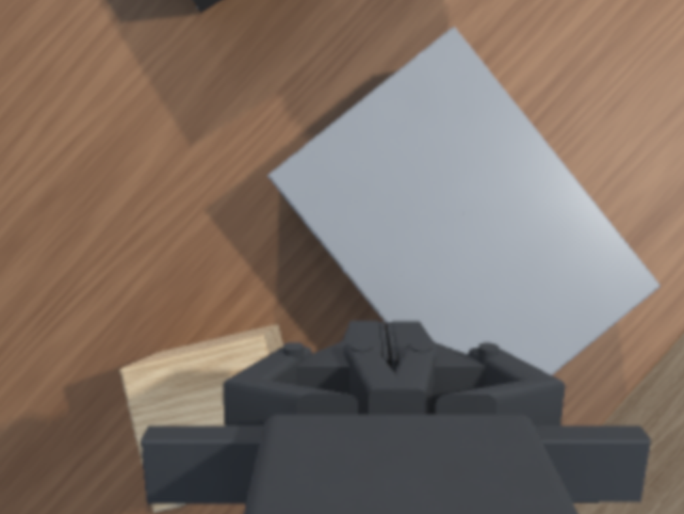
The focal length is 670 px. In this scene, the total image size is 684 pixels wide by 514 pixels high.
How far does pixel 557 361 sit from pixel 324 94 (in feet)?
0.515

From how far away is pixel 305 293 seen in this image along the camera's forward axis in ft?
1.019

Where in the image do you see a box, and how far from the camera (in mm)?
(463, 216), 263 mm

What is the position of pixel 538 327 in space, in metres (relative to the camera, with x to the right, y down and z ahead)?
(0.077, 0.028, 0.261)

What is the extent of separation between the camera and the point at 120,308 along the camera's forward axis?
0.311m

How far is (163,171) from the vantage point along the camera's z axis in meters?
0.312

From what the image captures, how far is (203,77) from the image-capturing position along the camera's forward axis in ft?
1.027

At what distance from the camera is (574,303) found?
0.858ft

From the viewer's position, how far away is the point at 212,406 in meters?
0.254

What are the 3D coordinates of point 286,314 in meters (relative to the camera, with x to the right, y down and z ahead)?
(-0.025, 0.027, 0.310)

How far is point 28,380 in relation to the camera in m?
0.311

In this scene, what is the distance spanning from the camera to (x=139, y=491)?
30.9 centimetres

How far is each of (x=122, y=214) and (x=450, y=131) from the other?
154 mm
